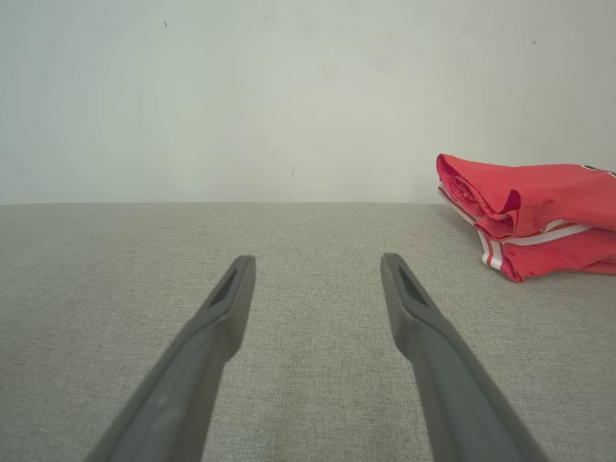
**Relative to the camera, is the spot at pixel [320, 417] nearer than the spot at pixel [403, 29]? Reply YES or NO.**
YES.

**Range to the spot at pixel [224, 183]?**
0.635 m.

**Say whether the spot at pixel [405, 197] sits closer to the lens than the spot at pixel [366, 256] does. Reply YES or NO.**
NO.

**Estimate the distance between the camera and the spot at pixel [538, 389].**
0.171 m.

